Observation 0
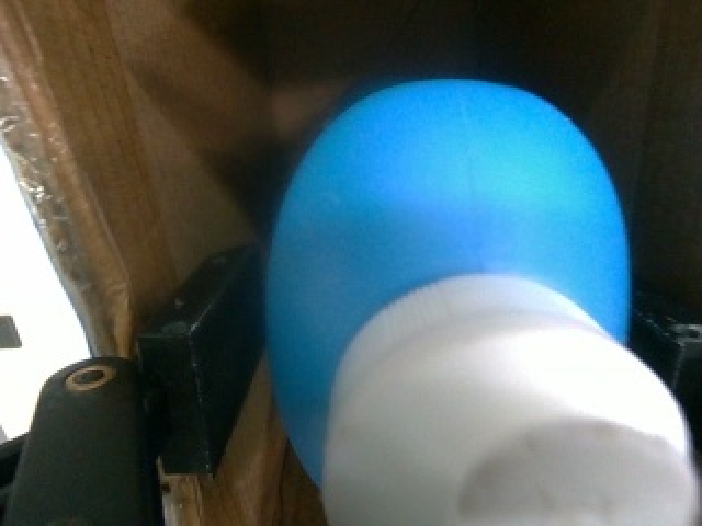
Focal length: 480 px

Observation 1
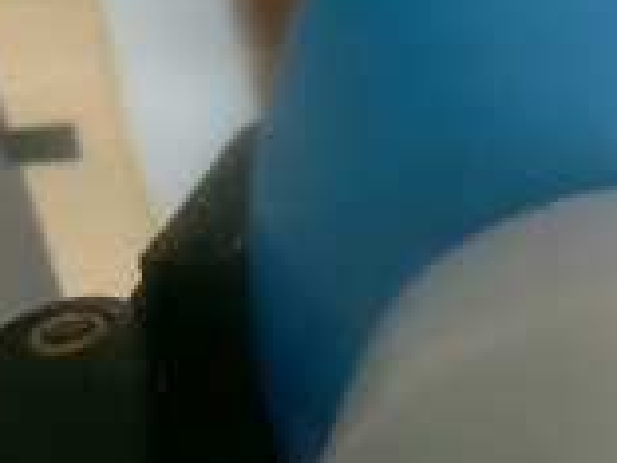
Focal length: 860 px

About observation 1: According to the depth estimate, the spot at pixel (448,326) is 0.06 meters from the camera.
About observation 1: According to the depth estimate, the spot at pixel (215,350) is 0.10 meters from the camera.
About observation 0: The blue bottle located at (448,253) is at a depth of 0.07 meters.
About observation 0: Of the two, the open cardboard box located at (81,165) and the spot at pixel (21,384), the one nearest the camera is the open cardboard box located at (81,165).
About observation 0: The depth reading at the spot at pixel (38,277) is 0.26 meters.
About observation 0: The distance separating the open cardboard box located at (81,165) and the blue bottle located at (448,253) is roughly 0.05 meters.
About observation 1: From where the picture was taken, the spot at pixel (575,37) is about 0.07 meters away.
